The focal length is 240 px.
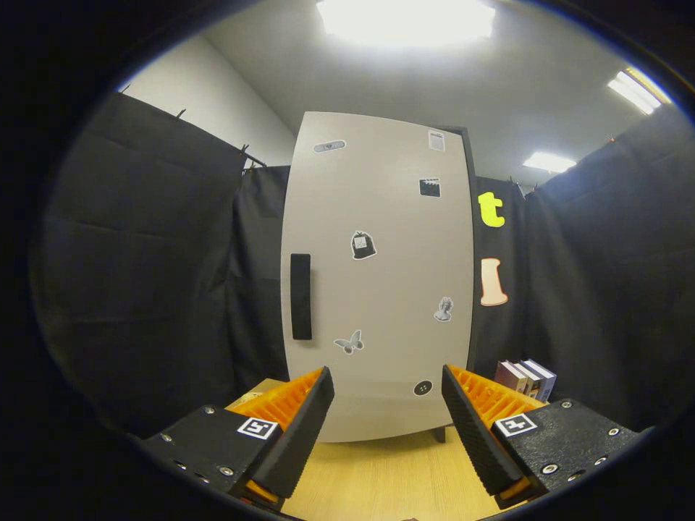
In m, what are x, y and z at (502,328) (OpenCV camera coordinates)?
(0.821, 0.425, 1.026)

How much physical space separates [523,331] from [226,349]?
156.2cm

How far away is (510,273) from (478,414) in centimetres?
134.1

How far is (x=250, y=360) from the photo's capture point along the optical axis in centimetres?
96.3

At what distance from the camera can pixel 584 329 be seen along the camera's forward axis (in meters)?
0.569

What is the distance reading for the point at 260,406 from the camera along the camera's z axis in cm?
8.8

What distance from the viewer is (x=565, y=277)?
2.533 ft

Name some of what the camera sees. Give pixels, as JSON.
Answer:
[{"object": "pale wooden worktop", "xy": [384, 477]}, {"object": "butterfly", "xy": [352, 343]}]

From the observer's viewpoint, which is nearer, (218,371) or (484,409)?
(484,409)

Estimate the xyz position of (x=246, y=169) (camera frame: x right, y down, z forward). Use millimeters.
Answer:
(-571, -561, 1127)

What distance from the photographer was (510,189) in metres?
1.261

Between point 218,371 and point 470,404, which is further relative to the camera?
point 218,371

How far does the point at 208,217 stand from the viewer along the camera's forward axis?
94.5 cm

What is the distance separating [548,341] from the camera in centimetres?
77.7

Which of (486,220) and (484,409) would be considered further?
(486,220)

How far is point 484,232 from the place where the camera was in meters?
1.218

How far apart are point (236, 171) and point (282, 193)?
1.010ft

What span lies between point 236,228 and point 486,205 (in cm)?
142.2
